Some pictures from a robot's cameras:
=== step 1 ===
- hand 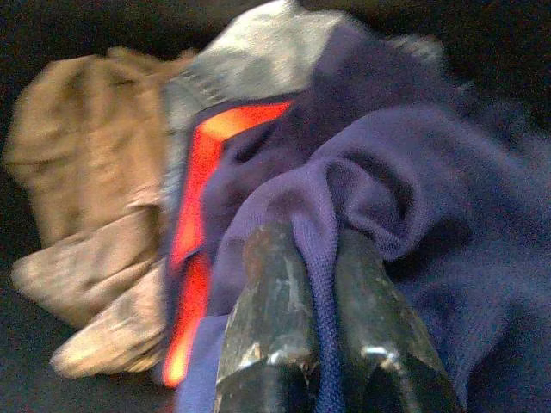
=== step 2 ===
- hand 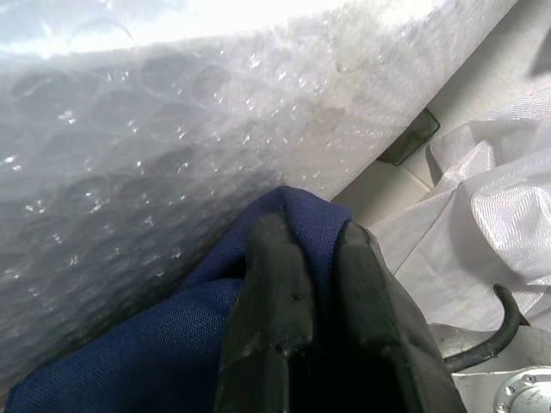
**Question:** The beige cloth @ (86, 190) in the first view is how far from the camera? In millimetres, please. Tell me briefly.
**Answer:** 171 mm.

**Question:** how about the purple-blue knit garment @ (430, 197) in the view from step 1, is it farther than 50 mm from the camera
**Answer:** yep

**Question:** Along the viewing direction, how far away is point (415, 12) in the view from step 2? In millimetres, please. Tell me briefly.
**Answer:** Somewhere near 110 mm.

